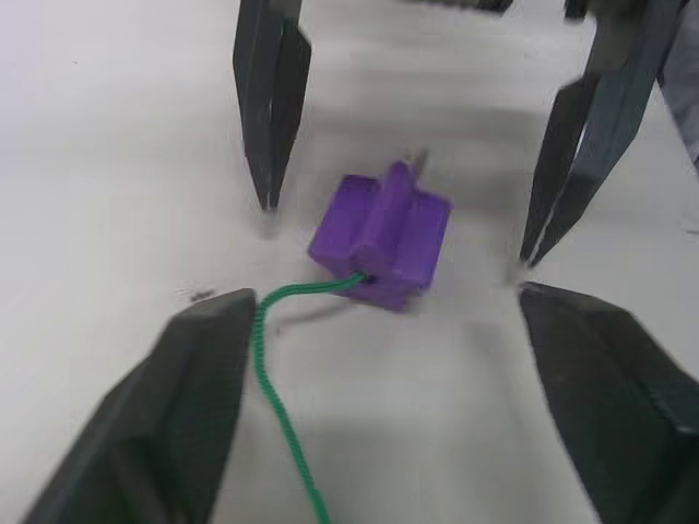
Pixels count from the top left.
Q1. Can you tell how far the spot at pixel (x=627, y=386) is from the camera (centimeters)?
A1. 6.3 cm

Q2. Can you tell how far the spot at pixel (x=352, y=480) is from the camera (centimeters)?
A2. 9.6 cm

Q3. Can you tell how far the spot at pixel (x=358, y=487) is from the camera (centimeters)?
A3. 9.5 cm

